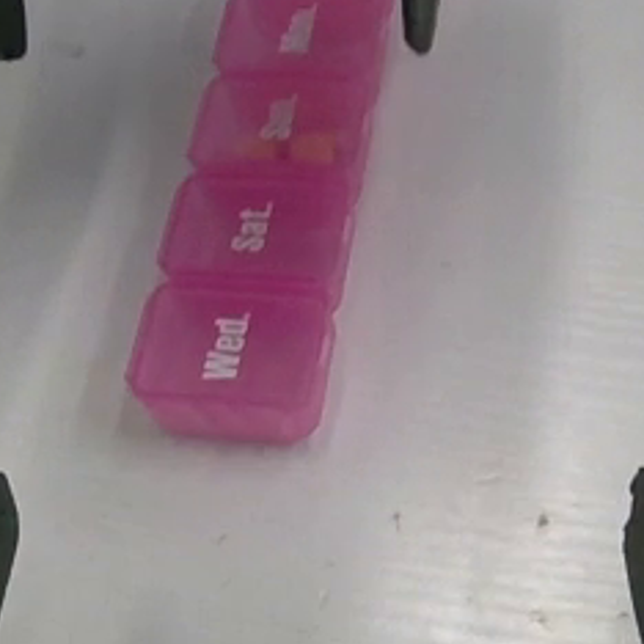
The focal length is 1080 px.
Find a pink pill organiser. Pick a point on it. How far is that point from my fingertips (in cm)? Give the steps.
Where the fingertips would meet: at (310, 499), depth ≈ 14.9 cm
Pink pill organiser: at (232, 359), depth ≈ 21.6 cm
Forward = object depth − fingertip depth = 21.6 − 14.9 = 6.7 cm
Right of the fingertips ≈ -1.5 cm
Down from the fingertips ≈ -2.0 cm
Distance = √(forward² + right² + down²) = √(6.7² + (-1.5)² + (-2.0)²) = 7.2 cm
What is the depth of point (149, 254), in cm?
26.0
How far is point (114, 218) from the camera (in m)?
0.27
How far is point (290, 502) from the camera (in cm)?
22.5
